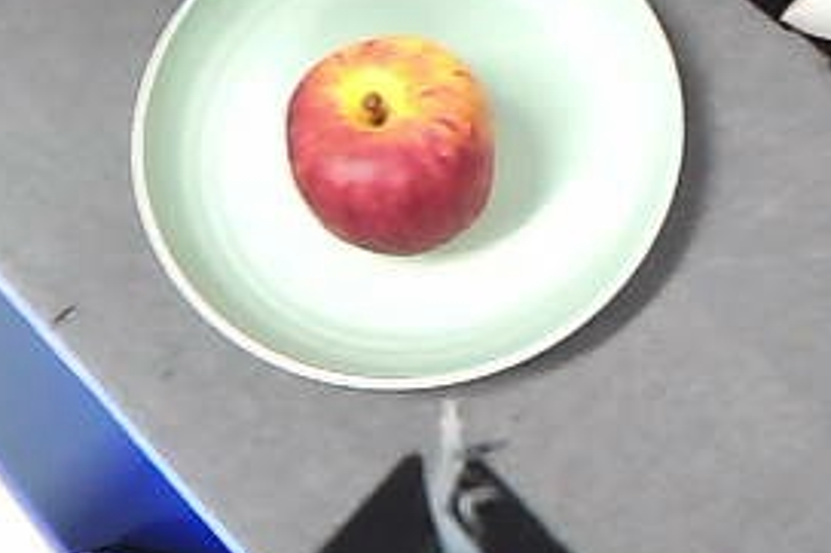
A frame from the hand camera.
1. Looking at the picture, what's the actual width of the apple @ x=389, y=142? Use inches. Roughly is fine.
3 inches
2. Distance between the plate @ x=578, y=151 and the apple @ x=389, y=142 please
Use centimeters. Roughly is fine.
9 centimeters
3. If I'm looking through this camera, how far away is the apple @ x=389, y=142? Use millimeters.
448 millimeters
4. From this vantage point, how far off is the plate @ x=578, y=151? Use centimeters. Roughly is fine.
51 centimeters
